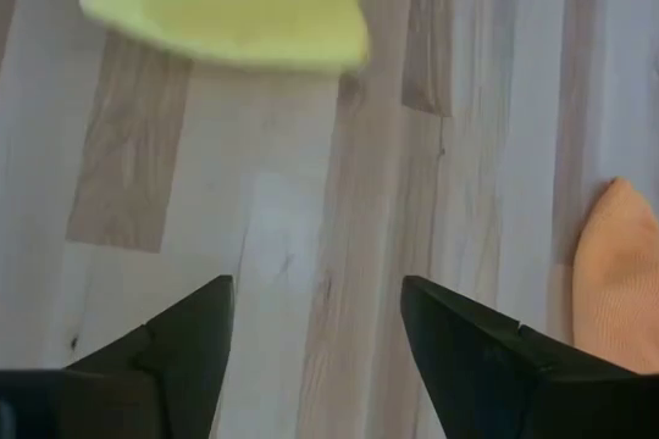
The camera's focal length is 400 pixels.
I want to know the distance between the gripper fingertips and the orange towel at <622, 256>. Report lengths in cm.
Something like 28.2 cm.
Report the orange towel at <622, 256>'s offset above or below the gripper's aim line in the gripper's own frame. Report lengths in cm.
Move 6.3 cm down.
